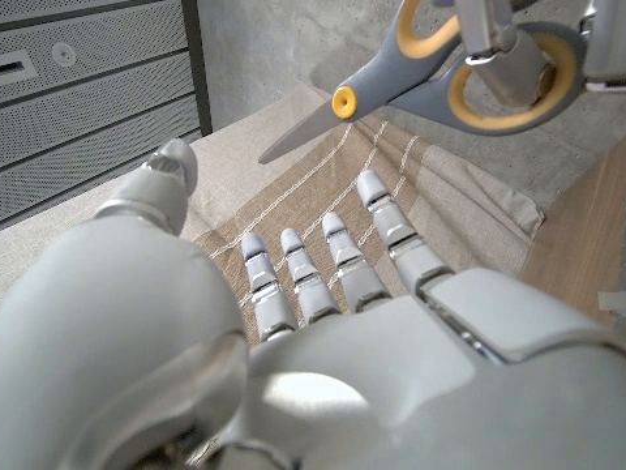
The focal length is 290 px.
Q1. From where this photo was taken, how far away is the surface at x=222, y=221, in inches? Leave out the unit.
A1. 25.3

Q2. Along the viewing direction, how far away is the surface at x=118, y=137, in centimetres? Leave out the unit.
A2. 127.8

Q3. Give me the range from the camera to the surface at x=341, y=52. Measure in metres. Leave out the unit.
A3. 1.002

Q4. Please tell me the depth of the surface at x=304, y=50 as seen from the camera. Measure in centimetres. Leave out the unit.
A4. 108.5

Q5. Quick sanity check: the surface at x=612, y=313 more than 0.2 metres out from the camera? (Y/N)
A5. Y

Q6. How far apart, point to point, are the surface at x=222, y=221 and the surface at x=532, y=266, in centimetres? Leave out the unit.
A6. 68.0

